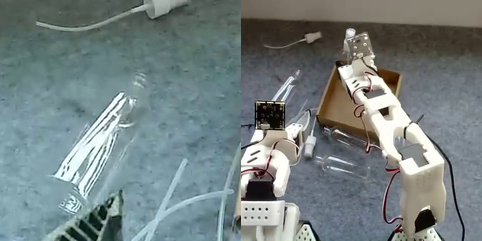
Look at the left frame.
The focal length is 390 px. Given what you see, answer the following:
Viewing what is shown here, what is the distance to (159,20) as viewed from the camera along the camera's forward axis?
1.224ft

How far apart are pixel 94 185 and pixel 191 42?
161mm

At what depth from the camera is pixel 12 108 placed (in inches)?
12.67

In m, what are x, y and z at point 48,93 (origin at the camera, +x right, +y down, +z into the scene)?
(-0.059, -0.022, 0.328)

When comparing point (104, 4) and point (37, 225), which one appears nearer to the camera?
point (37, 225)

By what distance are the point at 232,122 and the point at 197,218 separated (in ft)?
0.27

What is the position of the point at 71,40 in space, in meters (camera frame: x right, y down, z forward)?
(-0.045, -0.074, 0.370)

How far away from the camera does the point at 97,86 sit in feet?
1.07

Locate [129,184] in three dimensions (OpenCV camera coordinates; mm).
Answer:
(6, 43, 260)

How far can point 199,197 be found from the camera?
0.809 feet

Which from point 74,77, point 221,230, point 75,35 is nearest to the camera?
point 221,230

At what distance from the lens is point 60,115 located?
31.0 cm

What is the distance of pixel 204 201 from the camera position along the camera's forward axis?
0.24 m

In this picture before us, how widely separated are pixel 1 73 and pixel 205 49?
0.18 meters

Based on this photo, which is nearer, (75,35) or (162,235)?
(162,235)

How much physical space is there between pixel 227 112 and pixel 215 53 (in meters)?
0.07

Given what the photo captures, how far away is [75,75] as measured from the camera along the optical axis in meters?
0.34

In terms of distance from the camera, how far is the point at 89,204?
0.830 ft

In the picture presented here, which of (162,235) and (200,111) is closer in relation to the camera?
(162,235)

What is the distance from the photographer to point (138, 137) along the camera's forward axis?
0.936 feet

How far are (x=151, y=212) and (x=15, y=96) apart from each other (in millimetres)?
158

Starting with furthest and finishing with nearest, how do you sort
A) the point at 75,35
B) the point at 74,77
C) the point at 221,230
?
1. the point at 75,35
2. the point at 74,77
3. the point at 221,230
